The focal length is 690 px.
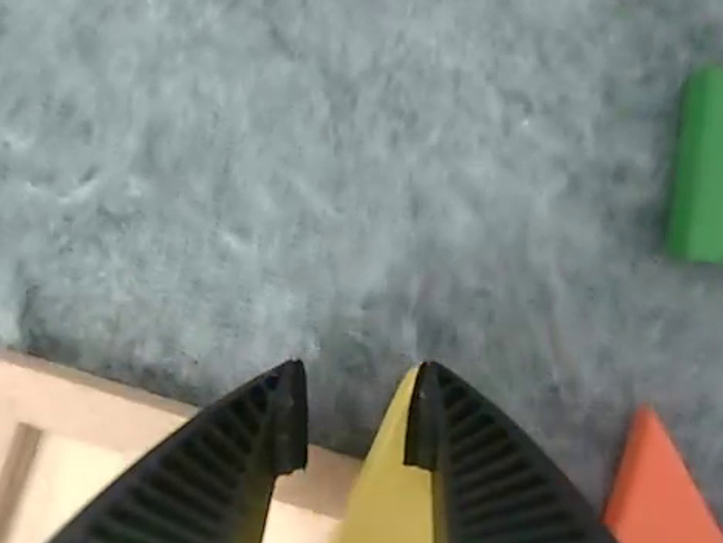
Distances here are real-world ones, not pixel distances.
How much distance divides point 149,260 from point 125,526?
0.189 ft

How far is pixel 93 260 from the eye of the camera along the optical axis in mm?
131

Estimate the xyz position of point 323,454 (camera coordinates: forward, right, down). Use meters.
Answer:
(0.129, -0.007, 0.034)

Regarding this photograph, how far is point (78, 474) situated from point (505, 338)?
0.086 m

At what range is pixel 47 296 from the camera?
13.1 cm

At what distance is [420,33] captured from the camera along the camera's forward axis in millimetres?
135

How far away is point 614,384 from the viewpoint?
141 millimetres

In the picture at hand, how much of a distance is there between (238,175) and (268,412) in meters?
0.046

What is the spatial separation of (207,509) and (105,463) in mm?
50

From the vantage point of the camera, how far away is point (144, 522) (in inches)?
3.47

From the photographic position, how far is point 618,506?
0.452ft

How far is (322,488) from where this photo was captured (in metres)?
0.128

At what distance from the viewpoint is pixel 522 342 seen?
13.9 centimetres

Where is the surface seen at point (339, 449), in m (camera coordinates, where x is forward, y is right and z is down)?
(0.137, -0.004, 0.035)

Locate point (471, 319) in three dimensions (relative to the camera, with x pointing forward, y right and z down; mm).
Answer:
(138, 22, 9)

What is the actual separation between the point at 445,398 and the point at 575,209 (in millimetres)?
50

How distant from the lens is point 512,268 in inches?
5.44
